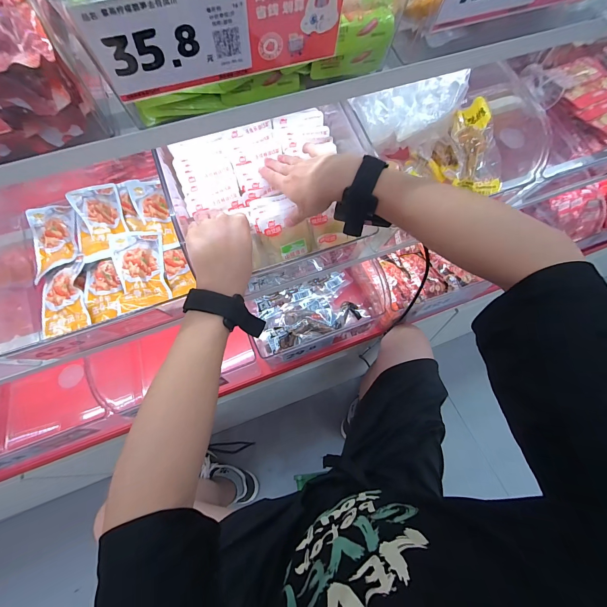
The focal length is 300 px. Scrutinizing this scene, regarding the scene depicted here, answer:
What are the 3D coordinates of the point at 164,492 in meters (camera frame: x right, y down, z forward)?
(-0.109, 0.148, 0.233)

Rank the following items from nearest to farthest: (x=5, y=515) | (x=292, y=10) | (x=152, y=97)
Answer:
(x=292, y=10), (x=152, y=97), (x=5, y=515)

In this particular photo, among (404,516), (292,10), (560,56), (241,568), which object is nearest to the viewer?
(292,10)

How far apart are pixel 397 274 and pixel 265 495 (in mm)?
683

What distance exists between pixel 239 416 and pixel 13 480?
986 mm

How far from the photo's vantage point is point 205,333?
0.920ft

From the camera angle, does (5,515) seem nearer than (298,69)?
No

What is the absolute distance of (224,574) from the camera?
41.2 centimetres

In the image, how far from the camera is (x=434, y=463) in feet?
1.64

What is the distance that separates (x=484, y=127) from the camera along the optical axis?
1.507 feet

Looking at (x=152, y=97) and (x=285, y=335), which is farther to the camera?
(x=285, y=335)

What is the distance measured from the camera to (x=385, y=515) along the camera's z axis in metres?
0.30

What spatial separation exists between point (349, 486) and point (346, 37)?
0.57 metres

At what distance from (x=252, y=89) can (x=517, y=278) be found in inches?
11.21

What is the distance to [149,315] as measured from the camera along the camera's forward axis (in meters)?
0.38

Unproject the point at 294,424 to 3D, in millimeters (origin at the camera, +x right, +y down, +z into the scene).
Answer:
(-26, 351, 862)

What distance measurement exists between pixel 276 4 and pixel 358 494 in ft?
1.65

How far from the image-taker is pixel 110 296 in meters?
0.42

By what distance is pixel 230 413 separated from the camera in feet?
2.73

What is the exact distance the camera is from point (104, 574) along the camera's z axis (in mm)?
213

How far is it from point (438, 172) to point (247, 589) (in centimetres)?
69.5

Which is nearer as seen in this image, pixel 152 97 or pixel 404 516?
pixel 152 97

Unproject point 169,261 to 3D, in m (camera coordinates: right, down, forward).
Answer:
(-0.199, -0.063, 0.440)
